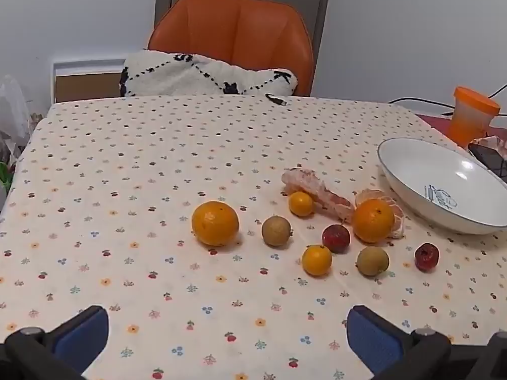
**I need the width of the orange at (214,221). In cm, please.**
3.9

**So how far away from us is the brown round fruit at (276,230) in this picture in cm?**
31.9

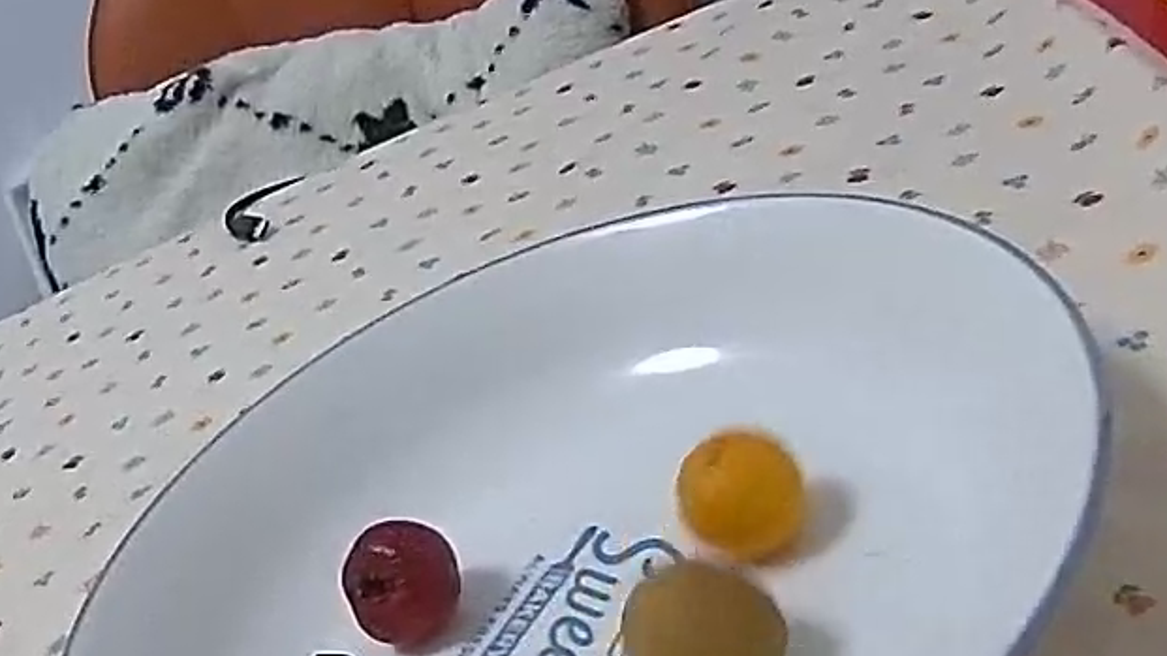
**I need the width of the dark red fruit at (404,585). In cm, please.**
2.4

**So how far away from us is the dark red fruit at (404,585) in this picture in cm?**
27.6

